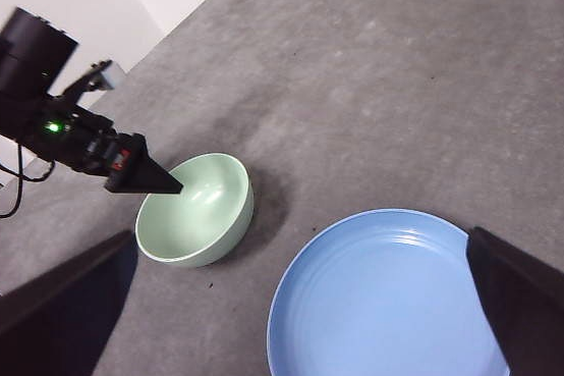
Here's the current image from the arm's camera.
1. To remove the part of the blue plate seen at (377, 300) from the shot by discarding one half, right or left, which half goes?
Right
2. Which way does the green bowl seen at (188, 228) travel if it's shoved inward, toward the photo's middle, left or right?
Right
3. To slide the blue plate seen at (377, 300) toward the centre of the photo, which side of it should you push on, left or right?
Right
